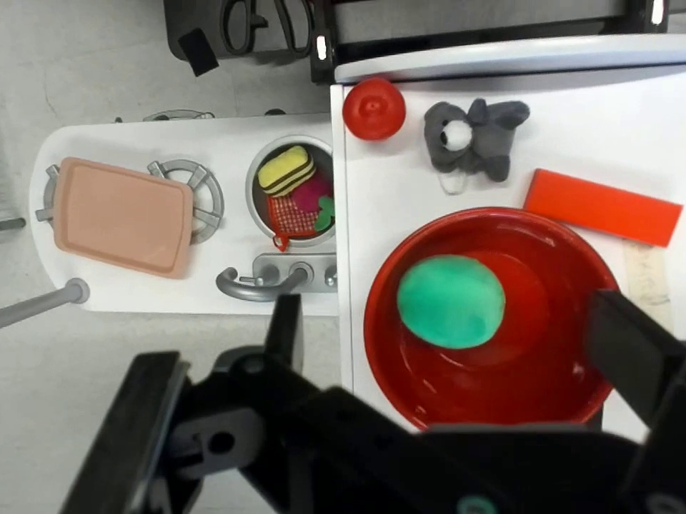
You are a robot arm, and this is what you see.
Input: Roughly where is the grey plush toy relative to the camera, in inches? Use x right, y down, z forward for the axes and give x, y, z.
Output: 3.1, -3.0, 13.2
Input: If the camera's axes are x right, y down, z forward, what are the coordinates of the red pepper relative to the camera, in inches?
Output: 0.5, -3.6, 12.8
